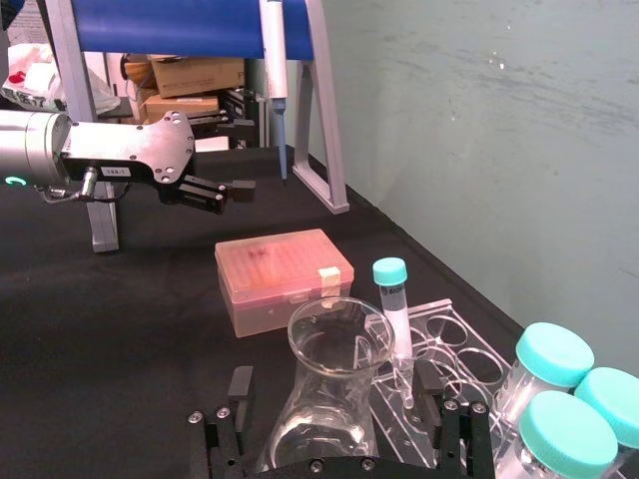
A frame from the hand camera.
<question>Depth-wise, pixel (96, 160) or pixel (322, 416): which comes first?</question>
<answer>Pixel (322, 416).</answer>
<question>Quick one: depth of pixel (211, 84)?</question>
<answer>165.5 centimeters.</answer>
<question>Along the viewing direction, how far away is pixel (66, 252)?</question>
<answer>44.4 centimeters.</answer>
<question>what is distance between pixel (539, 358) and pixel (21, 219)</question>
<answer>58.0 centimeters.</answer>
